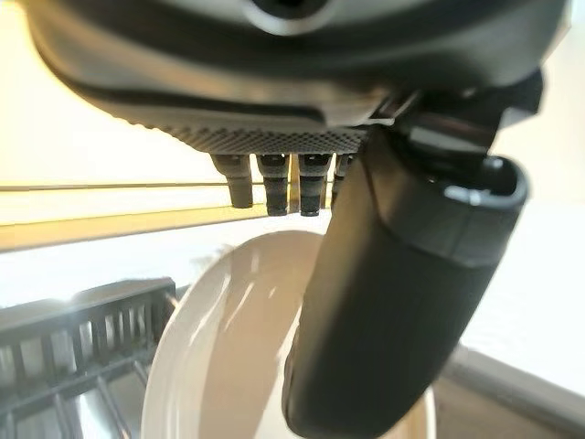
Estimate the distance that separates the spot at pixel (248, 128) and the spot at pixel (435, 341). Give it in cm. Roughly 6.2 centimetres in a straight line.
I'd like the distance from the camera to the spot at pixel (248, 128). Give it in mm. Approximately 63 millimetres.
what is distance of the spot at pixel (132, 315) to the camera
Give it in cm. It's 29.9 centimetres away.
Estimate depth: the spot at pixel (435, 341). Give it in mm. Roughly 60 millimetres.
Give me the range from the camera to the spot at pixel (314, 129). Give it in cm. I'd estimate 6.3 centimetres.
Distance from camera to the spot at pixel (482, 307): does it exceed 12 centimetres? yes
